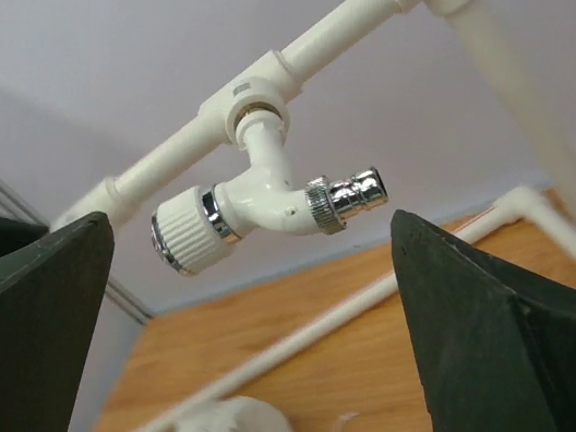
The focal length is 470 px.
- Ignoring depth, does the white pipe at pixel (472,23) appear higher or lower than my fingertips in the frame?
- higher
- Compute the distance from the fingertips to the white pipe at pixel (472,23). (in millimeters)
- approx. 211 mm
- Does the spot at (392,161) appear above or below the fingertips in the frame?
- above
